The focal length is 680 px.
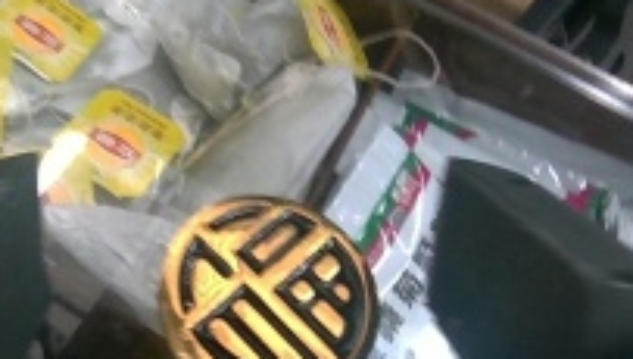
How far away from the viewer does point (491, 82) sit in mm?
211

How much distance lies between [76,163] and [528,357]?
0.12m

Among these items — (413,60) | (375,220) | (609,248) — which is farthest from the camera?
(413,60)

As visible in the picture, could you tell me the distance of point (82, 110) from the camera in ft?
0.57

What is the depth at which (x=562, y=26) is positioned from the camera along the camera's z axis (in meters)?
0.23

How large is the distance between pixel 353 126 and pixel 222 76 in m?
0.04

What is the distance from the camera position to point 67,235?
0.439ft

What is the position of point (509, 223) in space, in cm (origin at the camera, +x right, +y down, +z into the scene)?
(2.3, 0.5, 9.1)

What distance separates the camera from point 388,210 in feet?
0.52

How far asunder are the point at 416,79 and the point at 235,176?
0.252ft

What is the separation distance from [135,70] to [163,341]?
92 millimetres

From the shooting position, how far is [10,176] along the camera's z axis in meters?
0.09

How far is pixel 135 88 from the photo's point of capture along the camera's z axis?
18.8 cm

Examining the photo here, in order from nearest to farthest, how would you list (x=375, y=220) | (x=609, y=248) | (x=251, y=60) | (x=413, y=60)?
(x=609, y=248), (x=375, y=220), (x=251, y=60), (x=413, y=60)

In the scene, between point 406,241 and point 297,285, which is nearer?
point 297,285

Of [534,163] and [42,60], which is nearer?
[42,60]

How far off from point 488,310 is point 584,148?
0.438 feet

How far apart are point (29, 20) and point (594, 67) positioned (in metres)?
0.16

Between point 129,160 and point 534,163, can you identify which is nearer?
point 129,160

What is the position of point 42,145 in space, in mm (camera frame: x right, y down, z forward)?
(-69, -9, 161)

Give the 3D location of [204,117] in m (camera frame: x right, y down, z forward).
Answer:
(-0.032, -0.018, 0.190)

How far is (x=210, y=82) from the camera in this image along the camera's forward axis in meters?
0.18

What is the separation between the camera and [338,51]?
7.44 inches
